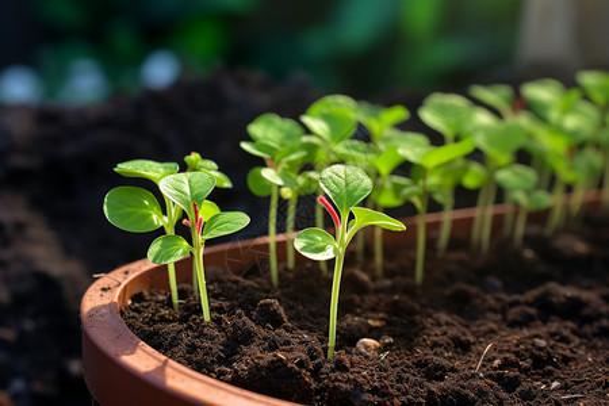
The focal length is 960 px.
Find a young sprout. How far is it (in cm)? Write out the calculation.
Pixel: (345, 230)
Endpoints: (328, 357), (352, 167)
Size in the image = √((352 − 328)² + (357 − 167)²) = 192 px
Real size ≈ 6.4 cm
Distance = focal length × real size ÷ size in the image = 960 × 6.4 ÷ 192 = 32.0 cm
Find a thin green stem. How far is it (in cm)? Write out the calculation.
Pixel: (336, 287)
Endpoints: (329, 359), (344, 218)
Size in the image = √((344 − 329)² + (359 − 218)²) = 142 px
Real size ≈ 4.7 cm
Distance = focal length × real size ÷ size in the image = 960 × 4.7 ÷ 142 = 31.8 cm
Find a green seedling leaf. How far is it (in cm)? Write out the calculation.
Pixel: (146, 169)
Endpoints: (114, 168), (179, 169)
Size in the image = √((179 − 114)² + (169 − 168)²) = 65 px
Real size ≈ 2.2 cm
Distance = focal length × real size ÷ size in the image = 960 × 2.2 ÷ 65 = 32.5 cm
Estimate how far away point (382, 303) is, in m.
0.393
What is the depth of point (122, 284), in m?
0.363
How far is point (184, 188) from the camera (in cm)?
31.6
